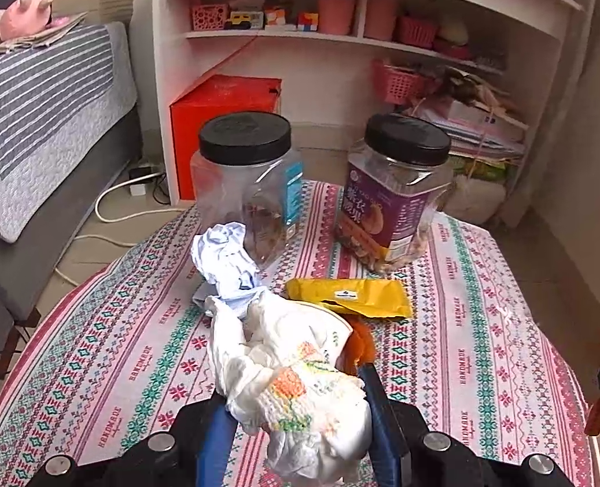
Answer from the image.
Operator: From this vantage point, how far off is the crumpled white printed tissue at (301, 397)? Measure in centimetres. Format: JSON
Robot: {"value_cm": 9.0}
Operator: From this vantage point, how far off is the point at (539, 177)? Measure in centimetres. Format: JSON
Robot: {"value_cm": 84.7}
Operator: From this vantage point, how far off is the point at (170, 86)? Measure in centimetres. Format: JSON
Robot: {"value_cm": 79.5}
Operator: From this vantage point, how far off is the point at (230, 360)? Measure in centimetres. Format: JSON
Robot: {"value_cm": 10.0}
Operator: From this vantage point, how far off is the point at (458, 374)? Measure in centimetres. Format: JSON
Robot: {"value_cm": 31.5}
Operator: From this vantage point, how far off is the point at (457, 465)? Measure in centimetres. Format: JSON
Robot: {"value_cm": 5.9}
